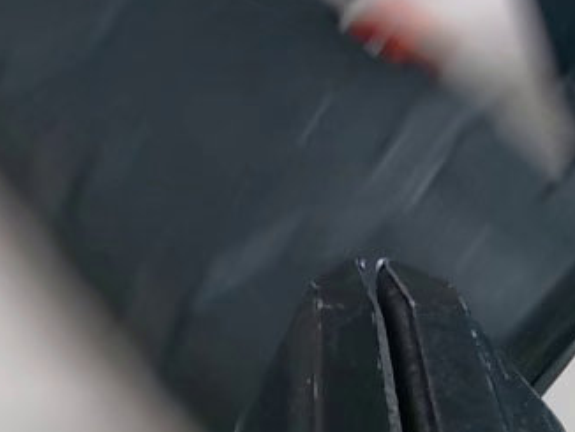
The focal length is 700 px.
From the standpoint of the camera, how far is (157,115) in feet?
0.636

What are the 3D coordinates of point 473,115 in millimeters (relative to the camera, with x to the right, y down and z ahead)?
(56, -30, 207)

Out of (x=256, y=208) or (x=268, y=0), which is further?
(x=268, y=0)

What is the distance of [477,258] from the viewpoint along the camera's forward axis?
0.171m

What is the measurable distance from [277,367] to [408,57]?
177 millimetres

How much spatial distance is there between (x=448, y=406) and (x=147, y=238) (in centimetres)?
11.6

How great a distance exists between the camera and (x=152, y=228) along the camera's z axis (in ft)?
0.555

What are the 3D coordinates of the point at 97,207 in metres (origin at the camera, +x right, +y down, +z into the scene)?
(-0.047, -0.002, 0.176)

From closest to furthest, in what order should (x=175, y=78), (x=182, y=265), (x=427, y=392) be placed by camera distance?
(x=427, y=392) < (x=182, y=265) < (x=175, y=78)

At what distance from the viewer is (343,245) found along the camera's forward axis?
0.556 feet

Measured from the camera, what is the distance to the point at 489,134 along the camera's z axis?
0.661ft

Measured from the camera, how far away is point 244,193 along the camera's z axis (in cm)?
17.8

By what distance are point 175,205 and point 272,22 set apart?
3.37 inches

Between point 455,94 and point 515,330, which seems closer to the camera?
point 515,330

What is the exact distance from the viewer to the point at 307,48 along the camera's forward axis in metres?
0.223

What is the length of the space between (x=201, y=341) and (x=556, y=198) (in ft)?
0.349

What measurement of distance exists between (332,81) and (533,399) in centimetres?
15.8

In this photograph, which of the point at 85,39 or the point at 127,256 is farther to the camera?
the point at 85,39

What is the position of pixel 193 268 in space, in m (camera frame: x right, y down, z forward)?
(-0.022, 0.012, 0.162)

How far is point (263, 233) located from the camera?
0.170m

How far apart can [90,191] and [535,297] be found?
115 millimetres

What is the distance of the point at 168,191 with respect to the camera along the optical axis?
6.95 inches

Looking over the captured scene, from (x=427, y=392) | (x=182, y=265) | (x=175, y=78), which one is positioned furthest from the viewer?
(x=175, y=78)
